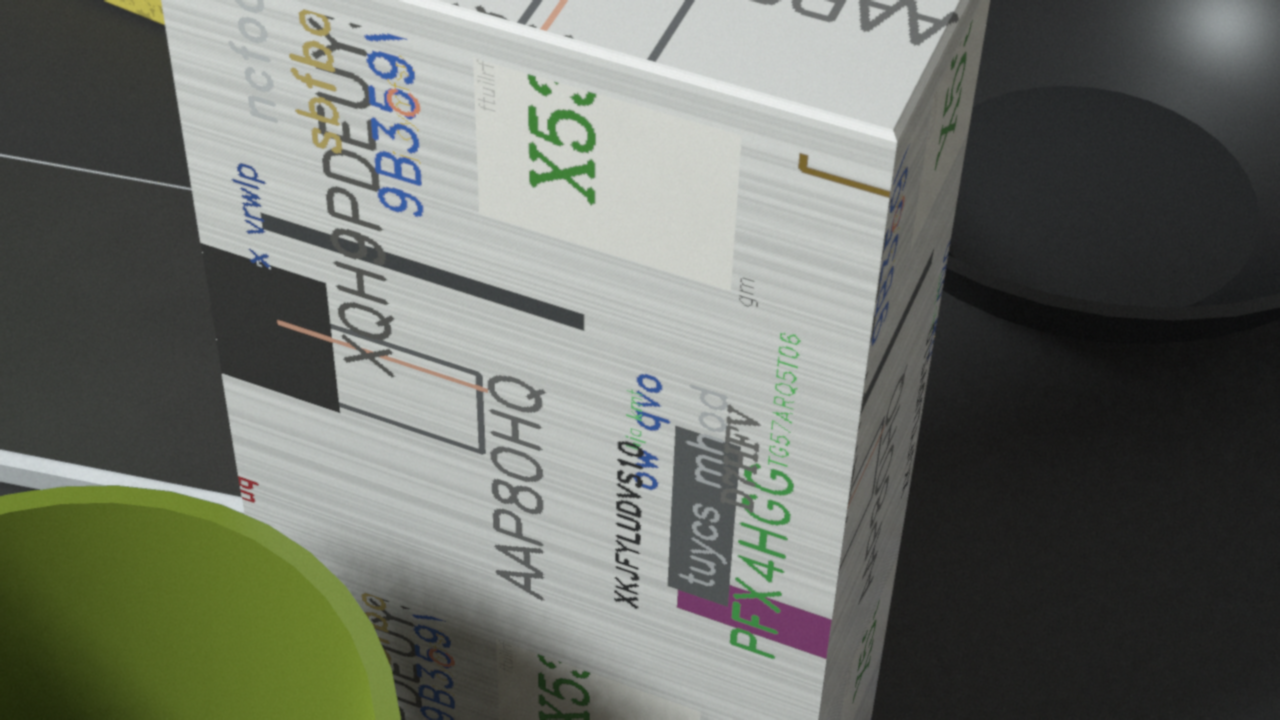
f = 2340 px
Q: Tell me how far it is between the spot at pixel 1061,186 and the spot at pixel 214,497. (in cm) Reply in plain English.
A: A straight line from the spot at pixel 1061,186 to the spot at pixel 214,497 would be 18.3 centimetres long.
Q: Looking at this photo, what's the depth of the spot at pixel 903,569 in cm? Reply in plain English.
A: The spot at pixel 903,569 has a depth from the camera of 41.4 centimetres.
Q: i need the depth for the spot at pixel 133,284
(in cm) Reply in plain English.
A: The camera sees the spot at pixel 133,284 at a depth of 44.6 centimetres.
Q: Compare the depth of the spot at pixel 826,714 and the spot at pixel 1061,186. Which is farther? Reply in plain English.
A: Out of the spot at pixel 826,714 and the spot at pixel 1061,186, the one further from the camera is the spot at pixel 1061,186.
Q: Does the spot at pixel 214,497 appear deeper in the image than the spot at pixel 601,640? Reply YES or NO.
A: YES
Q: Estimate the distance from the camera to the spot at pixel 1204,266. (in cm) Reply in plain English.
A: From the viewpoint of this photo, the spot at pixel 1204,266 is 46.2 centimetres away.
